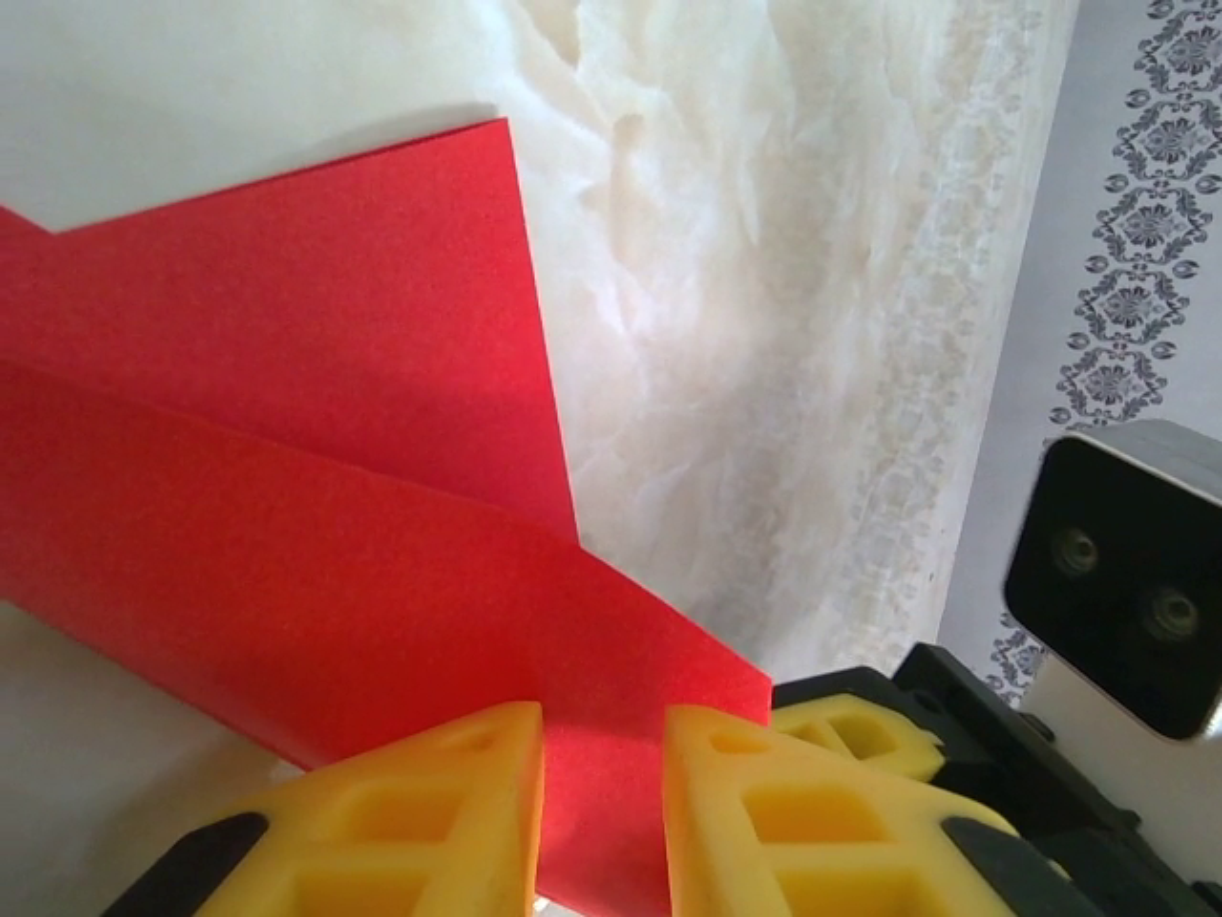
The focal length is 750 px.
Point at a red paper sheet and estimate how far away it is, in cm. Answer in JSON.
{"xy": [333, 606], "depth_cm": 7.7}
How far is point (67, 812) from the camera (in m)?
0.07
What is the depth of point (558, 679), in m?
0.10
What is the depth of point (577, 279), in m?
0.12
